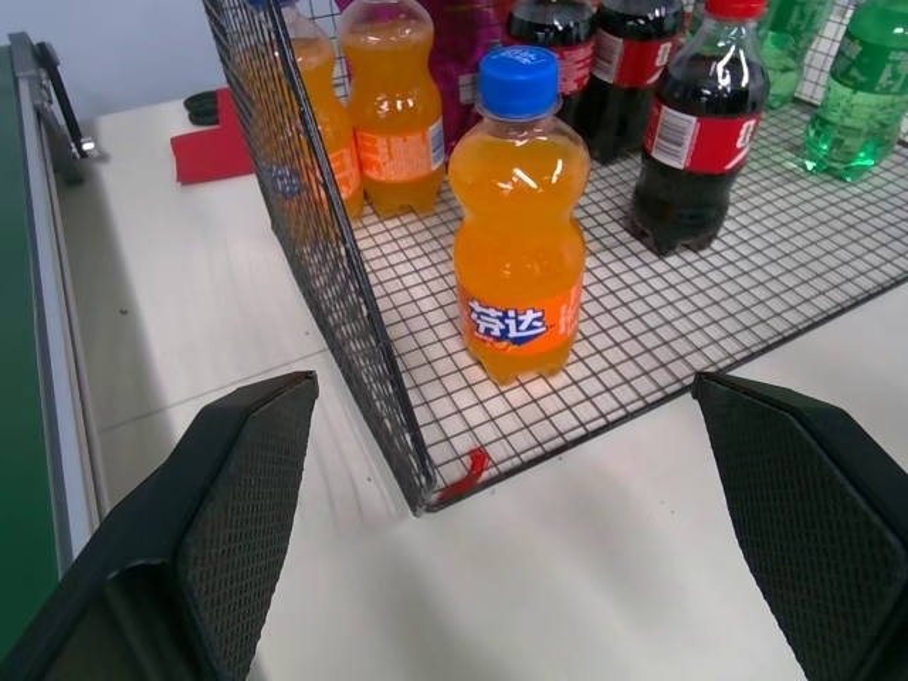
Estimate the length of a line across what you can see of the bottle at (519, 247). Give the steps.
Physical span ≈ 15.6 cm
Opposite edges: (519, 47), (519, 373)
Apparent span = 373 − 47 = 326 px
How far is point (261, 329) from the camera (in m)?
0.345
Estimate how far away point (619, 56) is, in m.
0.378
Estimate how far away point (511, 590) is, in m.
0.239
